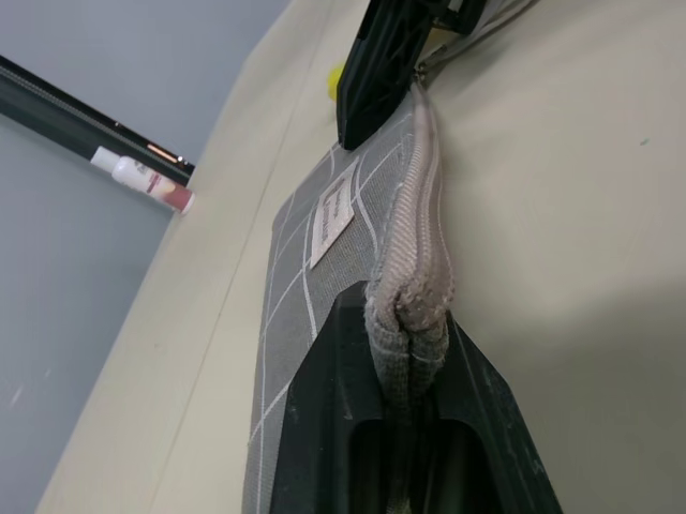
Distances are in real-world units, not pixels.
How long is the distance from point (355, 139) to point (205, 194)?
41.5 cm

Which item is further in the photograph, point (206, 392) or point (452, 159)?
point (206, 392)

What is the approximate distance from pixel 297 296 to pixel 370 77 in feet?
0.34

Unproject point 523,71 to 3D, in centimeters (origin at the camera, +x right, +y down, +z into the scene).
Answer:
(7.0, -7.3, 16.1)

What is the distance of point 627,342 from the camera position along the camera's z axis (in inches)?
3.53

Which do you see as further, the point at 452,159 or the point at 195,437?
the point at 195,437

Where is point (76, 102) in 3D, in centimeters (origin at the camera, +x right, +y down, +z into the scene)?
(-47.2, -27.8, 73.8)

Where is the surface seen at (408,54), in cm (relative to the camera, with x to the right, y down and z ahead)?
(3.0, -9.4, 19.2)

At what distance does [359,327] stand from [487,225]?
83 millimetres

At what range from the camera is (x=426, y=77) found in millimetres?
215

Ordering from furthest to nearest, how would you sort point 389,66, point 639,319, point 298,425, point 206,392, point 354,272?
1. point 206,392
2. point 389,66
3. point 354,272
4. point 639,319
5. point 298,425

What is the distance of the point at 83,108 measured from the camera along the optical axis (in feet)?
2.44

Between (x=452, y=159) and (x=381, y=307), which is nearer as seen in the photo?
(x=381, y=307)

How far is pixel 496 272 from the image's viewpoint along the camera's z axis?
0.409 feet

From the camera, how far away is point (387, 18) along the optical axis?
0.18 metres

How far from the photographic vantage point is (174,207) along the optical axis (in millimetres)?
576

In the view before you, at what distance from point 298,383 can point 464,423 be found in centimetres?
2.5

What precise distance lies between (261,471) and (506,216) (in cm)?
11.2

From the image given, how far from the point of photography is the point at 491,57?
0.593 ft

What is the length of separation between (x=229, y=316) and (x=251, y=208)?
114 mm

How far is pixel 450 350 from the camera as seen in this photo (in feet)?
0.22

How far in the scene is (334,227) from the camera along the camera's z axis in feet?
0.54

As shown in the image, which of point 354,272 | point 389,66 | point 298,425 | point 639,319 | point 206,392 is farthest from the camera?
point 206,392
